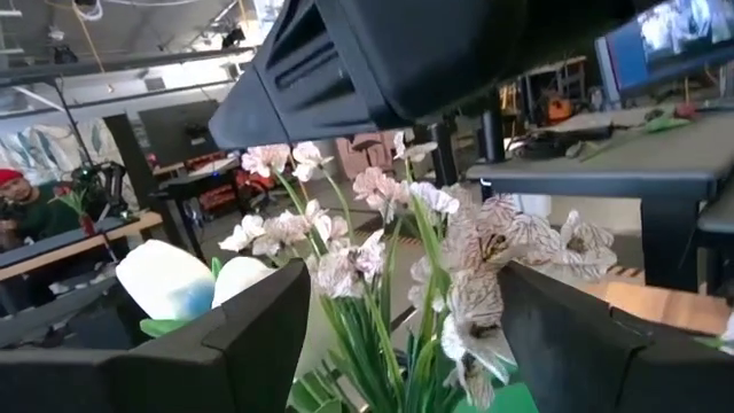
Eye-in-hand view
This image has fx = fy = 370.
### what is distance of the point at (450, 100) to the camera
Roughly 67 mm

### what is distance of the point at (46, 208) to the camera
Roughly 2494 mm

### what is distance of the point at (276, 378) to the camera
Roughly 79 mm

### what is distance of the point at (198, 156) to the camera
Roughly 2816 mm

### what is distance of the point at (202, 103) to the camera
Roughly 2865 mm

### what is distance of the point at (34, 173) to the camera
Roughly 3540 mm

